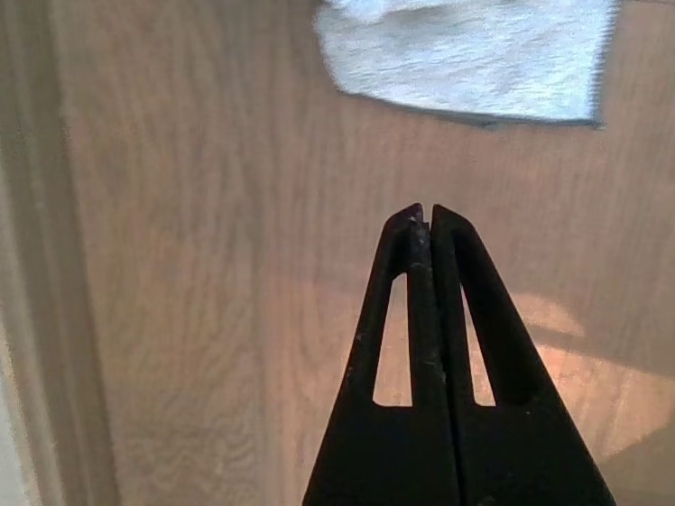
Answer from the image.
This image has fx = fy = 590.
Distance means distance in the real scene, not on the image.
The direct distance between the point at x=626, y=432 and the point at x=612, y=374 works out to 50 mm.
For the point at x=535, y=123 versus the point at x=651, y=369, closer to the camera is the point at x=535, y=123.
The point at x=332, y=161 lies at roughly 345 mm from the camera.
